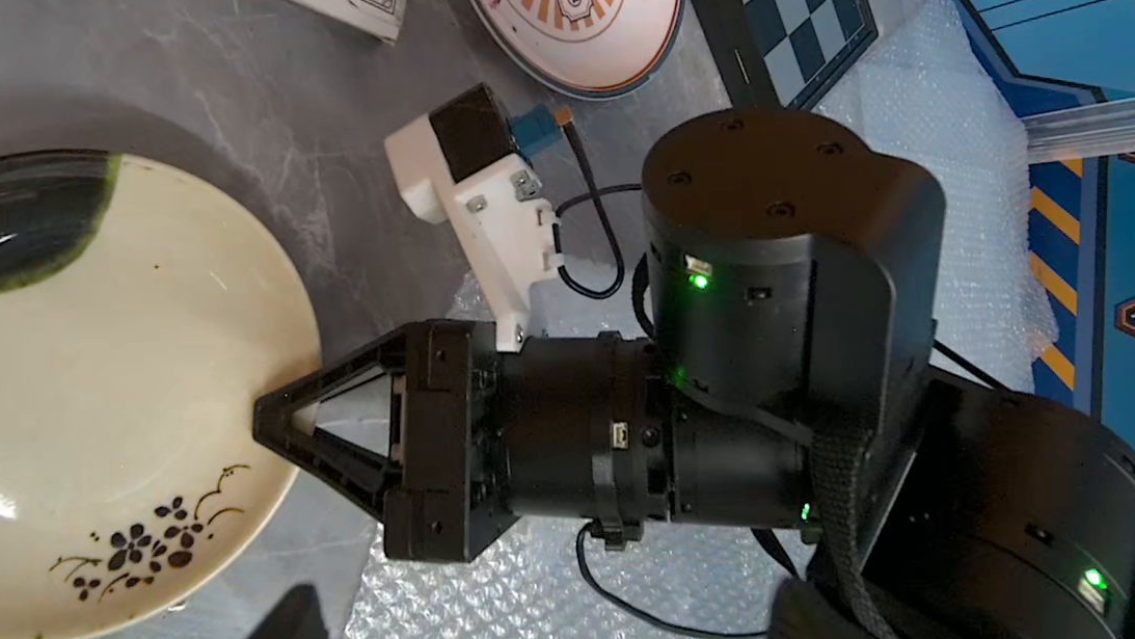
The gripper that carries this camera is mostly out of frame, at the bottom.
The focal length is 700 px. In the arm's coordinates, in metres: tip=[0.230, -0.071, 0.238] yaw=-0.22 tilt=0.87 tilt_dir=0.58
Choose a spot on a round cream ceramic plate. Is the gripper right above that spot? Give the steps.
Round cream ceramic plate: at (38, 341)
Where the gripper would land: (184, 420)
Gap right in the picture ~ -0.047 m
Gap up in the picture ~ 0.030 m
Picture right, in the arm's axes = (cos(yaw), sin(yaw)) = (cos(-0.22), sin(-0.22)) = (0.976, -0.218)
Picture up, in the arm's axes = (-sin(yaw), cos(yaw)) = (0.218, 0.976)
Move = gap right * picture right + gap up * picture up = -0.047 * (0.976, -0.218) + 0.030 * (0.218, 0.976) = (-0.039, 0.040) m
New position = tip + move = (0.230, -0.071) + (-0.039, 0.040) = (0.191, -0.031) m
Distance to move = sqrt((-0.039)**2 + 0.040**2) = 0.056 m
Lined up (within 0.02 m)? 0.056 >= 0.02, so no
